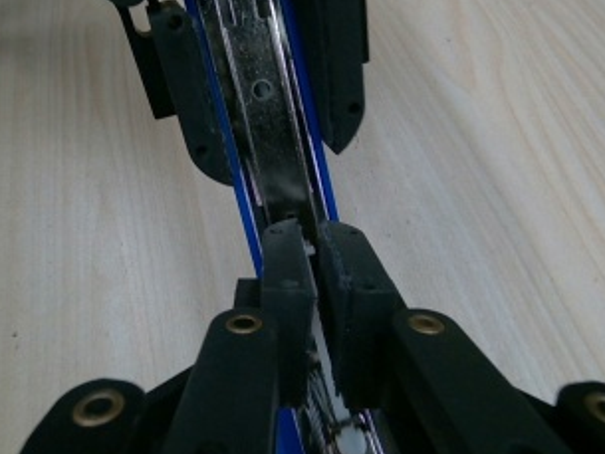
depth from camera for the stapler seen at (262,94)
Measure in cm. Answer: 8.4 centimetres.
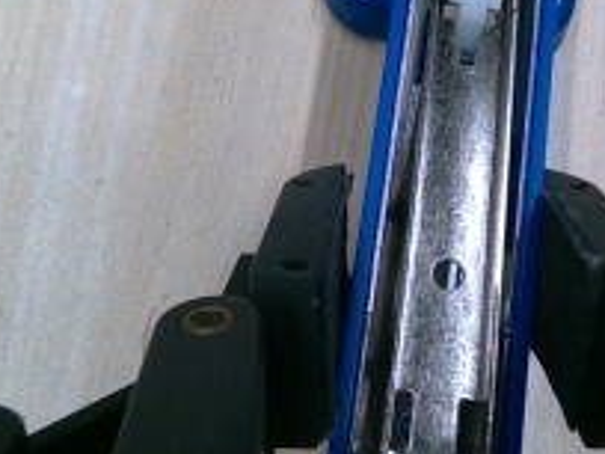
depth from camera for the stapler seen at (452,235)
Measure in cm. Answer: 8.2 centimetres.
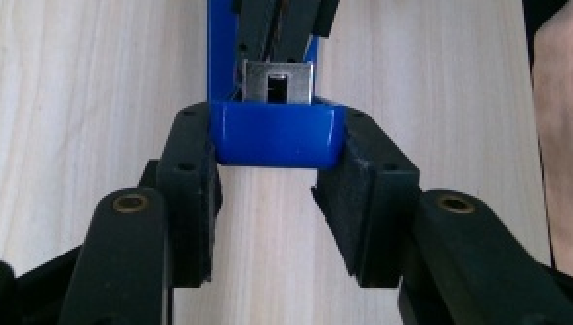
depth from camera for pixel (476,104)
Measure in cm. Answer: 21.8 centimetres.
